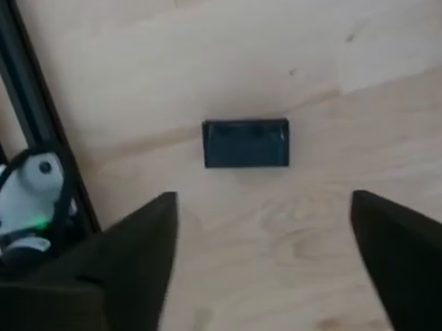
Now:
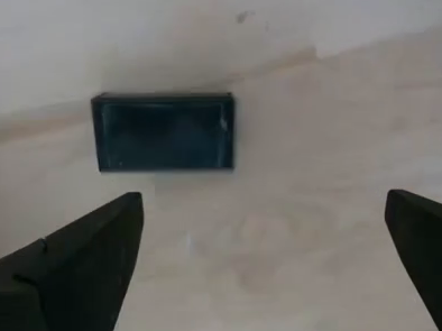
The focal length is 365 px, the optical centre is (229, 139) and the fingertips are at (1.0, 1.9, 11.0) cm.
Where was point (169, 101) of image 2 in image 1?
[248, 123]
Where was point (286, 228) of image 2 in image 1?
[324, 207]
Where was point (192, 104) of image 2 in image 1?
[262, 125]
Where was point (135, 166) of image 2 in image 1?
[227, 165]
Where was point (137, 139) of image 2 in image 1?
[229, 146]
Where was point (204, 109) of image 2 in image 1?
[270, 128]
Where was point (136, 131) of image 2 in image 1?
[228, 143]
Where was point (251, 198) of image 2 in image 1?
[301, 187]
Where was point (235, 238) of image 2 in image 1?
[288, 214]
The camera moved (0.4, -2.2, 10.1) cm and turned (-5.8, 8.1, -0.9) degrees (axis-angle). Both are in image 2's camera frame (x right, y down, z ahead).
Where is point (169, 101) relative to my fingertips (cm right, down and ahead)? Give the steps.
Match in image 1: (248, 123)
Lens distortion: small
Corrected for the turn = (248, 123) rotated by (5.8, -8.1, 0.9) degrees = (197, 85)
Parallax in x = 197 − 169 = 28 px
Pixels from centre = 197 − 229 = -32 px
Depth = (focal length × move right − pixels from centre × move ahead) ÷ parallax = (365 × 0.4 − (-32) × 10.1) ÷ 28 = (146 − (-323.2)) ÷ 28 = 469.2 ÷ 28 = 16.8 cm
Right of the camera = (x − centre x) × depth ÷ focal length = (169 − 229) × 16.8 ÷ 365 = -2.8 cm
Down from the camera = (y − centre y) × depth ÷ focal length = (101 − 139) × 16.8 ÷ 365 = -1.7 cm
Offset = (right, down, depth) − fingertips = (-2.8, -1.7, 16.8) − (1.0, 1.9, 11.0) = (-3.8, -3.6, 5.8) cm
Between the fingers? no
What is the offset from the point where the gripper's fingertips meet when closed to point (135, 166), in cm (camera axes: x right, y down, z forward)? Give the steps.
Match in image 1: (227, 165)
Lens distortion: small
Corrected for the turn = (227, 165) rotated by (5.8, -8.1, 0.9) degrees = (175, 128)
Parallax in x = 175 − 135 = 40 px
Pixels from centre = 175 − 229 = -54 px
Depth = (focal length × move right − pixels from centre × move ahead) ÷ parallax = (365 × 0.4 − (-54) × 10.1) ÷ 40 = (146 − (-545.4)) ÷ 40 = 691.4 ÷ 40 = 17.3 cm
Right of the camera = (x − centre x) × depth ÷ focal length = (135 − 229) × 17.3 ÷ 365 = -4.5 cm
Down from the camera = (y − centre y) × depth ÷ focal length = (166 − 139) × 17.3 ÷ 365 = 1.3 cm
Offset = (right, down, depth) − fingertips = (-4.5, 1.3, 17.3) − (1.0, 1.9, 11.0) = (-5.5, -0.6, 6.3) cm
Between the fingers? no
